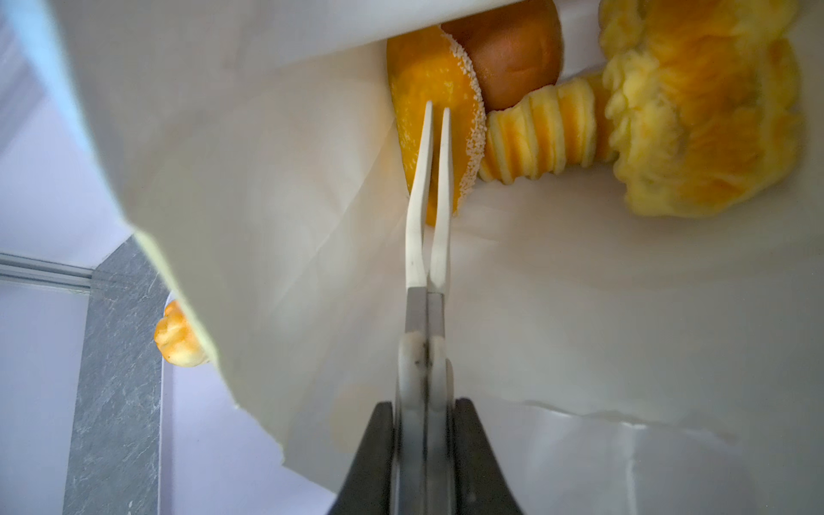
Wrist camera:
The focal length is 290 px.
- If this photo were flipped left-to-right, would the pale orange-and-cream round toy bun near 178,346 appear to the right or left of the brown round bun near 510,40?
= right
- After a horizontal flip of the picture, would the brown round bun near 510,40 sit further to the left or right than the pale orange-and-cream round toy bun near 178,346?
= left
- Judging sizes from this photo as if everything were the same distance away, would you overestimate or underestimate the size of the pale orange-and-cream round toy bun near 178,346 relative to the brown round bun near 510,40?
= underestimate
